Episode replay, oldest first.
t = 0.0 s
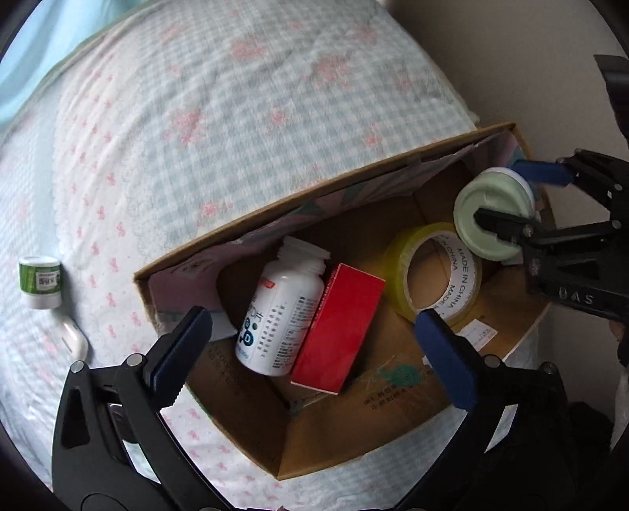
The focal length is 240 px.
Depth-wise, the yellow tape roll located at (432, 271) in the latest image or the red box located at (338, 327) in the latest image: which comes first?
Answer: The red box
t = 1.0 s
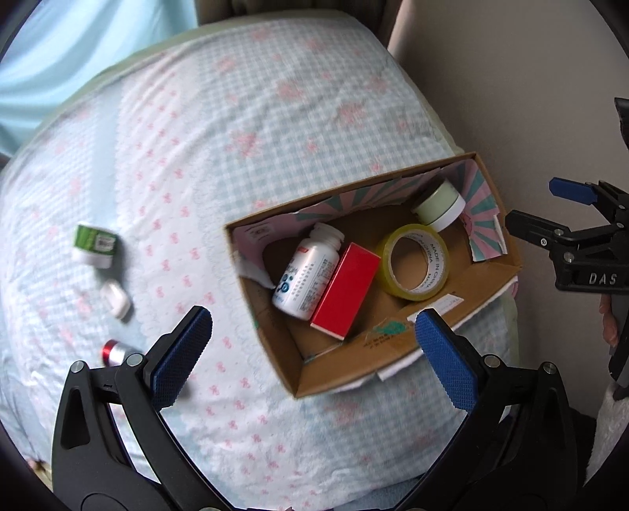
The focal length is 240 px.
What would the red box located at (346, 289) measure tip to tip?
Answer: 4.1 inches
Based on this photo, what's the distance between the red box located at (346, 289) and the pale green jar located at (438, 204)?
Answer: 6.0 inches
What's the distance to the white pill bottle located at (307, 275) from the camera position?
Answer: 9.9 inches
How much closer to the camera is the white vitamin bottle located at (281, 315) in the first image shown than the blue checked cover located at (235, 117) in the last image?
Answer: 6.6 inches
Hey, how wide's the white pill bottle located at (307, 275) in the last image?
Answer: 1.9 inches
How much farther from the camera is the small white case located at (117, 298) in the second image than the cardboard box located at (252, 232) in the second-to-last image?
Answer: 5.0 inches
